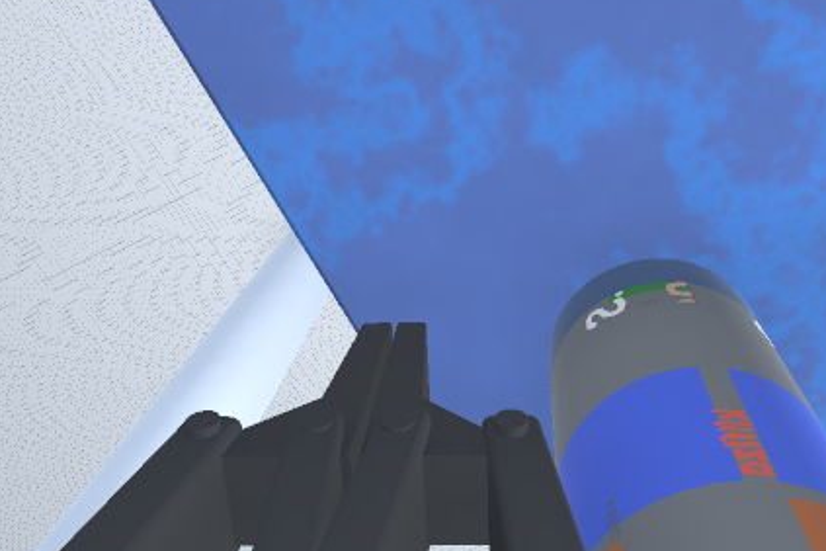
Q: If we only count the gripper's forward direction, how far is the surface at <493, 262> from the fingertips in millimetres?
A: Approximately 67 mm
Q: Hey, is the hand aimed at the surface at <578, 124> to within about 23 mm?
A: No
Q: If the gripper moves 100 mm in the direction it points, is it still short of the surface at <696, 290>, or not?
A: No
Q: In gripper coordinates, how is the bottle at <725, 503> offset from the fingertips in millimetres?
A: Right 53 mm, down 9 mm and back 27 mm
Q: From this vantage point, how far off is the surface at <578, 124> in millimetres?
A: Approximately 192 mm
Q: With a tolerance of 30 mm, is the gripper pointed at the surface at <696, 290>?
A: No
